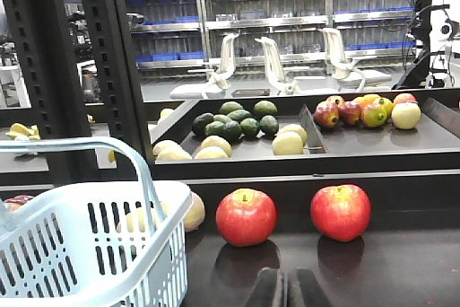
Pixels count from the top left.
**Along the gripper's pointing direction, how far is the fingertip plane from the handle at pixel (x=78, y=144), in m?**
Approximately 0.305 m

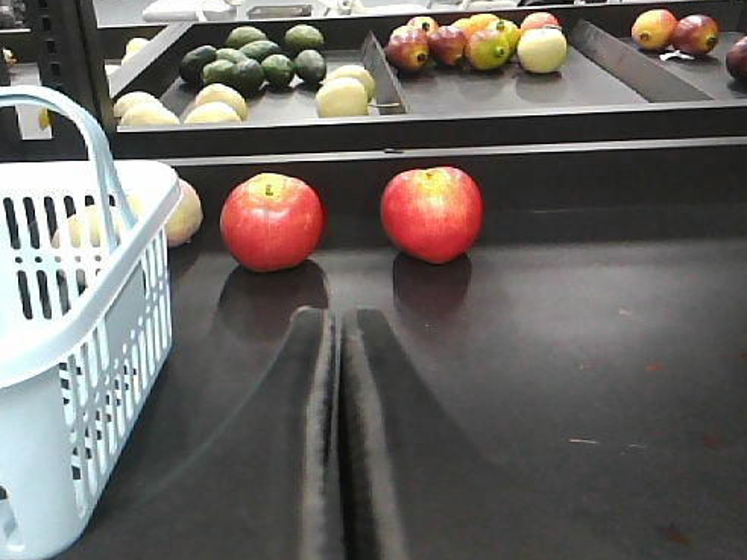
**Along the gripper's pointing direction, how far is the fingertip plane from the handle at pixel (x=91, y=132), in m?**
Approximately 0.308 m

